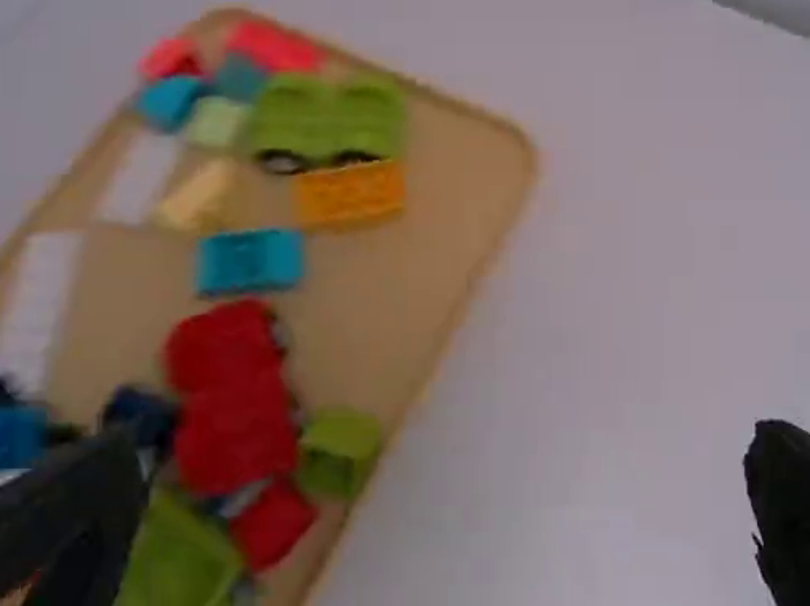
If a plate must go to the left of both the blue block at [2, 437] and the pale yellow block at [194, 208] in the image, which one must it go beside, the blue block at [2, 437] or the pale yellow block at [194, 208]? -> the blue block
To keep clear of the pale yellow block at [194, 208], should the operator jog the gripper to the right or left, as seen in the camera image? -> right
